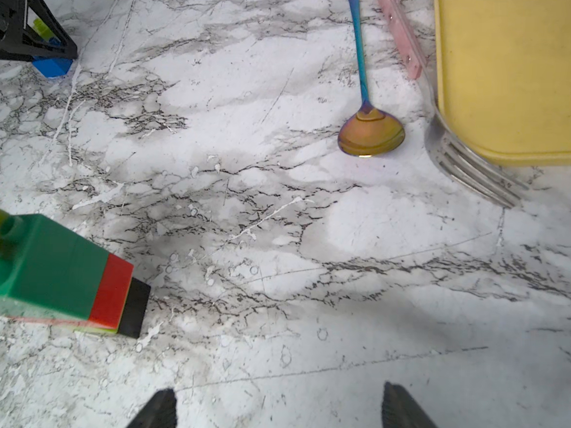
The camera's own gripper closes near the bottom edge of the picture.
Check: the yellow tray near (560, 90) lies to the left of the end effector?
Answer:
no
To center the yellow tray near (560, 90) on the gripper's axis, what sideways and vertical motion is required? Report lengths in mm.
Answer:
Go 164mm right and 67mm up.
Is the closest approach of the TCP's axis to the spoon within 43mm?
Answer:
no
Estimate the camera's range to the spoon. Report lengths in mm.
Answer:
Depth: 198mm.
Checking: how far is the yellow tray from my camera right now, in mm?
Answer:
Close to 192mm.
